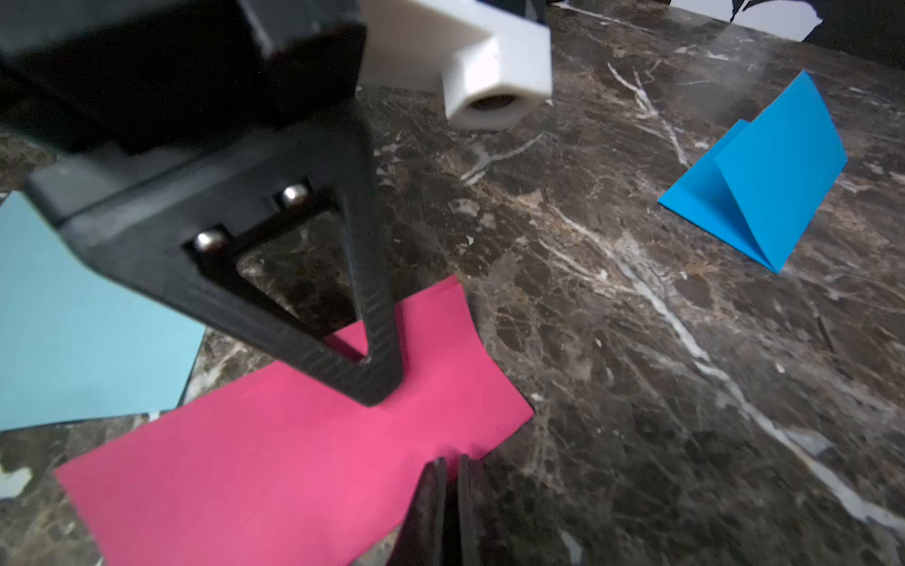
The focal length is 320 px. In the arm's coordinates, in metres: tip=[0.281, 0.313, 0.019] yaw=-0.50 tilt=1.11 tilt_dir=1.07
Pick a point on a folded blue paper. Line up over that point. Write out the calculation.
Folded blue paper: at (764, 181)
Where the gripper would land: (450, 477)
Error right in the image ≈ 0.149 m
Error up in the image ≈ 0.113 m
Image right, in the arm's axes = (cos(yaw), sin(yaw)) = (cos(-0.50), sin(-0.50)) = (0.878, -0.479)
Image up, in the arm's axes = (-sin(yaw), cos(yaw)) = (0.479, 0.878)
Move = error right × image right + error up × image up = 0.149 × (0.878, -0.479) + 0.113 × (0.479, 0.878) = (0.185, 0.028) m
New position = tip + move = (0.281, 0.313) + (0.185, 0.028) = (0.466, 0.341) m
Distance to move = √(0.185² + 0.028²) = 0.187 m
Lined up before moving (within 0.02 m)? 0.187 ≥ 0.02, so no
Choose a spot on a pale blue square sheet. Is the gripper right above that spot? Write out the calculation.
Pale blue square sheet: at (73, 318)
Where the gripper would land: (450, 477)
Error right in the image ≈ -0.156 m
Error up in the image ≈ 0.052 m
Image right, in the arm's axes = (cos(yaw), sin(yaw)) = (cos(-0.50), sin(-0.50)) = (0.878, -0.479)
Image up, in the arm's axes = (-sin(yaw), cos(yaw)) = (0.479, 0.878)
Move = error right × image right + error up × image up = -0.156 × (0.878, -0.479) + 0.052 × (0.479, 0.878) = (-0.112, 0.120) m
New position = tip + move = (0.281, 0.313) + (-0.112, 0.120) = (0.169, 0.433) m
Distance to move = √((-0.112)² + 0.120²) = 0.164 m
Lined up (within 0.02 m)? 0.164 ≥ 0.02, so no
